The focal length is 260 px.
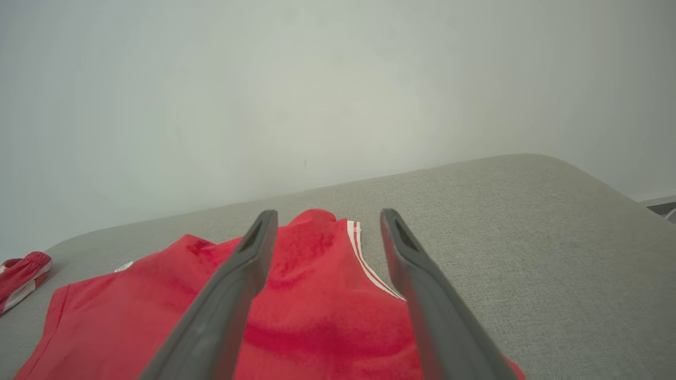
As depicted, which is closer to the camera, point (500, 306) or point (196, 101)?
point (500, 306)

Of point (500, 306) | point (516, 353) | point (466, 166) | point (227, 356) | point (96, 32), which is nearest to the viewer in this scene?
point (227, 356)

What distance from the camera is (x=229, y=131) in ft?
1.809

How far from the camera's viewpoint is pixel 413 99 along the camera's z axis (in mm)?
503

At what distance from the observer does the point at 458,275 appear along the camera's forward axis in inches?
9.12

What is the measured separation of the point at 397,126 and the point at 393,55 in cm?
13.3

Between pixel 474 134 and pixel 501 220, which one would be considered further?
pixel 474 134

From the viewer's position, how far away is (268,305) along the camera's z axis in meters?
0.219

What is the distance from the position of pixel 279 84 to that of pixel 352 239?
14.33 inches

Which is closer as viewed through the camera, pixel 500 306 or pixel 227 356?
pixel 227 356

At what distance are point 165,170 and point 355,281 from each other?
576 millimetres

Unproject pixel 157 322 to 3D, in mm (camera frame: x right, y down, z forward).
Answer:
(-156, 117, 221)

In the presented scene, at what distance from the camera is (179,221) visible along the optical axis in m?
0.447

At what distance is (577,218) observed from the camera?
26.6cm

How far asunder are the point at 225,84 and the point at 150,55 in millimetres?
152

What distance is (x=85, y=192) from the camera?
64.5 cm

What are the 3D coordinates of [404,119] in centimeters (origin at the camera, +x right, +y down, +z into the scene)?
(13.7, -14.1, 52.2)

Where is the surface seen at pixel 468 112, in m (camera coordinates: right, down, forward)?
(0.260, -0.151, 0.508)

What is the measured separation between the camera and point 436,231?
0.283 metres

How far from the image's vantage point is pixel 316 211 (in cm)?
29.6

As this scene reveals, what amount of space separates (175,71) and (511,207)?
2.011 feet

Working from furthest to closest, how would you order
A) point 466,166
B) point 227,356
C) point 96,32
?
point 96,32 → point 466,166 → point 227,356

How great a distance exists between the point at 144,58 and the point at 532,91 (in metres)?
0.750
